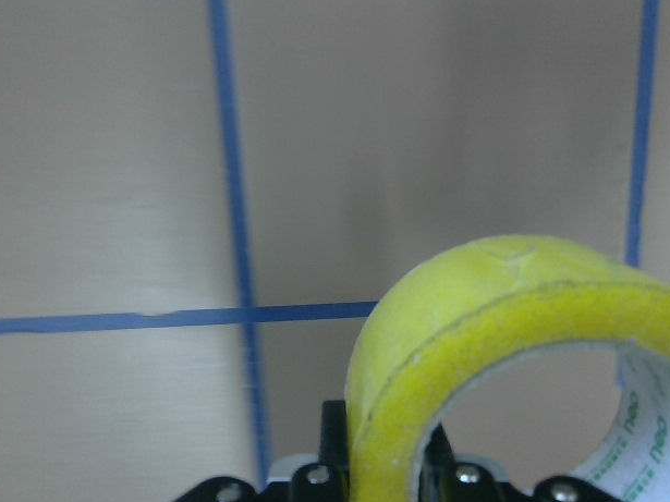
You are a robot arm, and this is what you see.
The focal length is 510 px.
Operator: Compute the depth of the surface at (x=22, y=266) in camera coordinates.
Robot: 286 mm
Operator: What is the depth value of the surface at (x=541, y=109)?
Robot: 286 mm
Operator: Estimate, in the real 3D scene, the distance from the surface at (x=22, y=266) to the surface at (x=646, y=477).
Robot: 308 mm
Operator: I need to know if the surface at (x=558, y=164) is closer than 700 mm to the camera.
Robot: Yes
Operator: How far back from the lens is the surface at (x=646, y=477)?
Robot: 150 mm
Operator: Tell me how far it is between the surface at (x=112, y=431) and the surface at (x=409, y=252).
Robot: 211 mm
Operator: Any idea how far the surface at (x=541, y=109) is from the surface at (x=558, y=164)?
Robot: 33 mm
